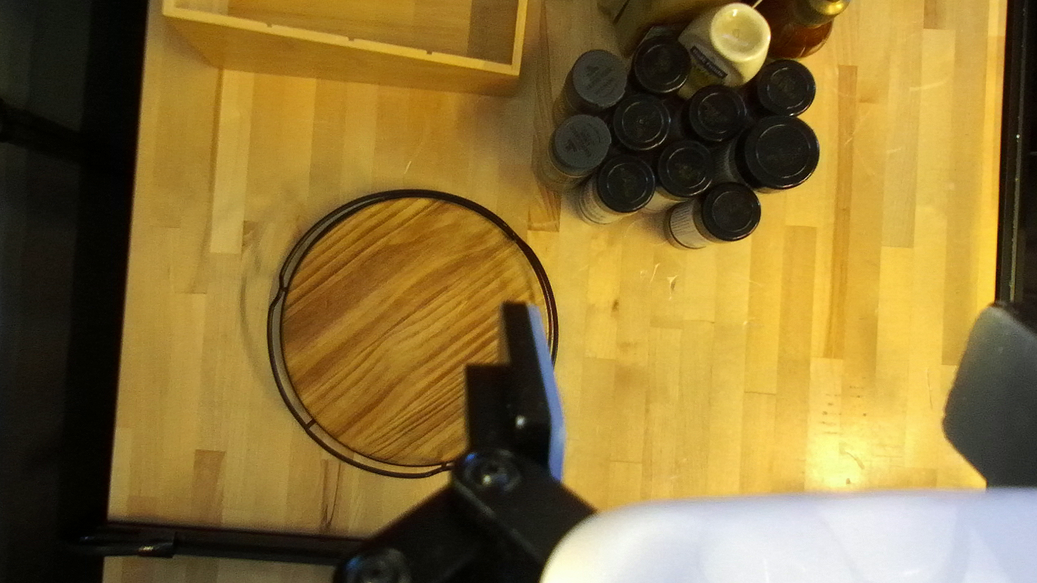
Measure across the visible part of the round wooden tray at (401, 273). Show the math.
Physical span ≈ 24.5 cm
Edges: (304, 428), (499, 219)
Span in the image = sqrt((499 - 304)^2 + (428 - 219)^2) = 286 px
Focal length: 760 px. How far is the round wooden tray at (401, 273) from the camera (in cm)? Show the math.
Distance from the camera = focal length * physical span / span in the image = 760 * 24.5 / 286 = 65.1 cm
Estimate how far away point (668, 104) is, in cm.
57.8
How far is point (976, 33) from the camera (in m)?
0.668
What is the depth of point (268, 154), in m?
0.679
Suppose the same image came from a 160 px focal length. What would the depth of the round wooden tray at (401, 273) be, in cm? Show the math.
Distance from the camera = focal length * physical span / span in the image = 160 * 24.5 / 286 = 13.7 cm
